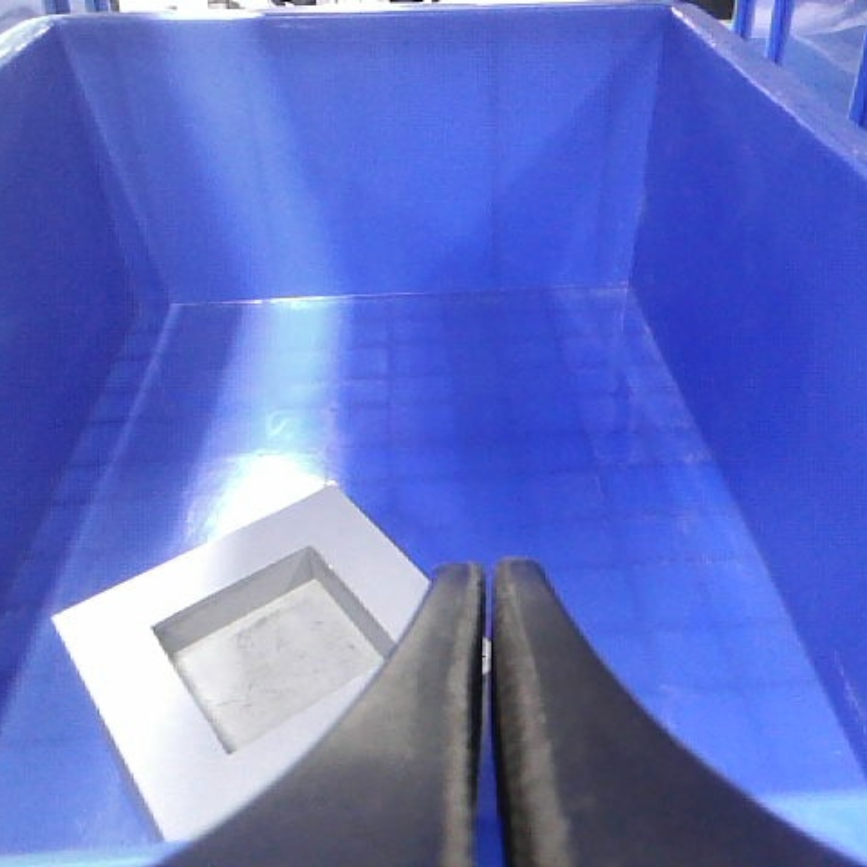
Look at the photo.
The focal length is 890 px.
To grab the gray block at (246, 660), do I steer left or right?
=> left
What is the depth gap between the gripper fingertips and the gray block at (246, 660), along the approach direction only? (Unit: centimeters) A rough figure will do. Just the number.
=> 11
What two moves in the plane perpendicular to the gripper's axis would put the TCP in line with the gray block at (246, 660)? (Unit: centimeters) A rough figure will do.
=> left: 7; down: 9
